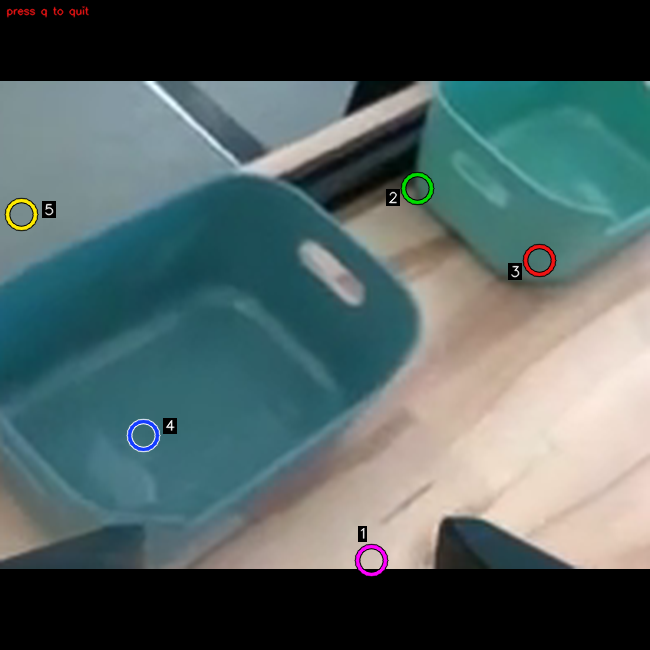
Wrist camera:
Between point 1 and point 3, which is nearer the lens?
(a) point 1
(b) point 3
(a) point 1
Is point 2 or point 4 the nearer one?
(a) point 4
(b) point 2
(a) point 4
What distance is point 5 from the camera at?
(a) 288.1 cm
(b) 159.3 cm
(b) 159.3 cm
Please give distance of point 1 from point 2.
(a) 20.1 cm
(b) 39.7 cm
(a) 20.1 cm
